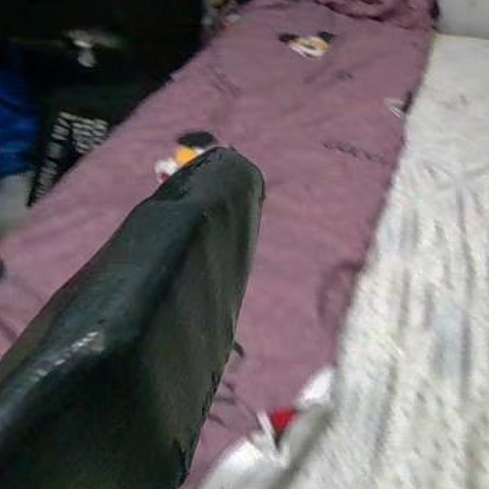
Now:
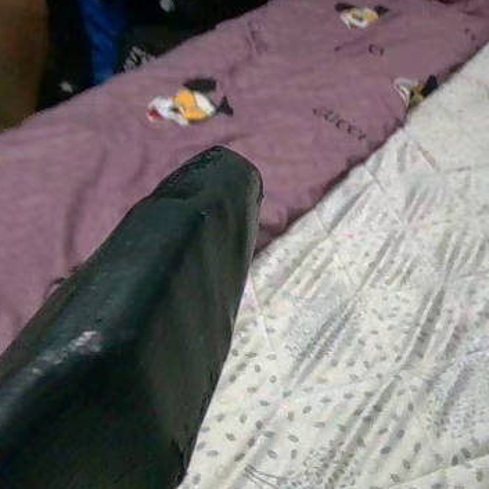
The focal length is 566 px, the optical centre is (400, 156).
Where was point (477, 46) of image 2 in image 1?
[425, 57]
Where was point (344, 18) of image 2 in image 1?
[296, 49]
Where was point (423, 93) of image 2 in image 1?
[403, 110]
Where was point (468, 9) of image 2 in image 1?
[404, 23]
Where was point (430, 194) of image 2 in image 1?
[465, 201]
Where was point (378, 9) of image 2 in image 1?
[323, 34]
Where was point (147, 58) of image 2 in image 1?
[83, 123]
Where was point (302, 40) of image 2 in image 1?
[270, 77]
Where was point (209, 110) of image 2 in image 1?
hidden
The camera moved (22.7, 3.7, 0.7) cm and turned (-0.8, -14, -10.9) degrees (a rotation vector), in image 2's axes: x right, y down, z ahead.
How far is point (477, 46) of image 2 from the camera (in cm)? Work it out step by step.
Match in image 1: (425, 57)
Lens distortion: small
Corrected for the turn = (425, 57) rotated by (0.8, 14, 10.9) degrees = (588, 65)
Parallax in x = 588 - 477 = 111 px
Pixels from centre = 588 - 400 = 188 px
Depth = (focal length * move right - pixels from centre * move ahead) / parallax = (566 * 22.7 - 188 * 0.7) / 111 = (12848.2 - 131.6) / 111 = 12716.6 / 111 = 114.6 cm
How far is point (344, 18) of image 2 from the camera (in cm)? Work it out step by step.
Match in image 1: (296, 49)
Lens distortion: small
Corrected for the turn = (296, 49) rotated by (0.8, 14, 10.9) degrees = (457, 37)
Parallax in x = 457 - 344 = 113 px
Pixels from centre = 457 - 400 = 57 px
Depth = (focal length * move right - pixels from centre * move ahead) / parallax = (566 * 22.7 - 57 * 0.7) / 113 = (12848.2 - 39.9) / 113 = 12808.3 / 113 = 113.3 cm
